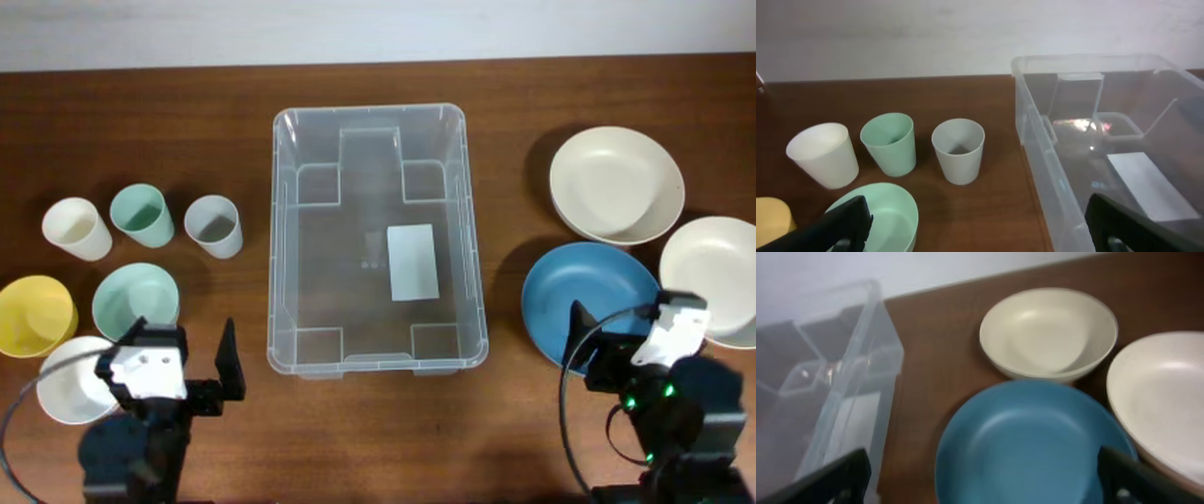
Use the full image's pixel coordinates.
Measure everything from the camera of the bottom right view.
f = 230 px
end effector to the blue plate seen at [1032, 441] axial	159 mm
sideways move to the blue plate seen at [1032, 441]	68 mm right
